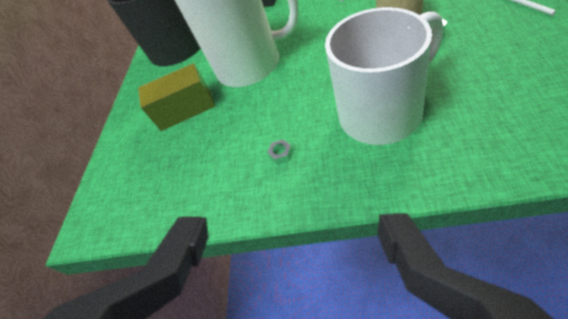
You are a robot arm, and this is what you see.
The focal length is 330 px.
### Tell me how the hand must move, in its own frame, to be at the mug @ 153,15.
Left 159 mm / up 80 mm / forward 301 mm.

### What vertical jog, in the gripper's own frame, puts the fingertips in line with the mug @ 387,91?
Up 29 mm.

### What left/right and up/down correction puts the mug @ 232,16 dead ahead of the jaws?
Left 55 mm / up 79 mm.

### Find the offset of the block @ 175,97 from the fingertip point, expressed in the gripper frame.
Left 119 mm / up 1 mm / forward 223 mm.

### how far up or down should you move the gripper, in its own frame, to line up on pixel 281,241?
Down 93 mm.

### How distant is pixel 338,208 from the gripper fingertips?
133 mm.

